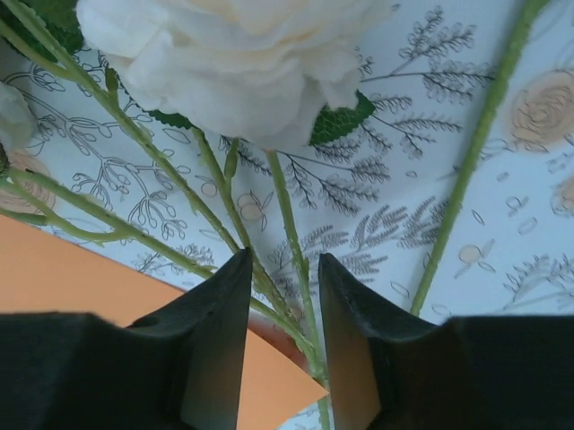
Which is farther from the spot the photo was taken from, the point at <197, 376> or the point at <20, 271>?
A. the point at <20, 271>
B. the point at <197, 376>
A
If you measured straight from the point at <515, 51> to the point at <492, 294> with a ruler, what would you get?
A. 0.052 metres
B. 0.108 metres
B
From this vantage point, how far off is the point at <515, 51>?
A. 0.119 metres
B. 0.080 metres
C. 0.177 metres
A
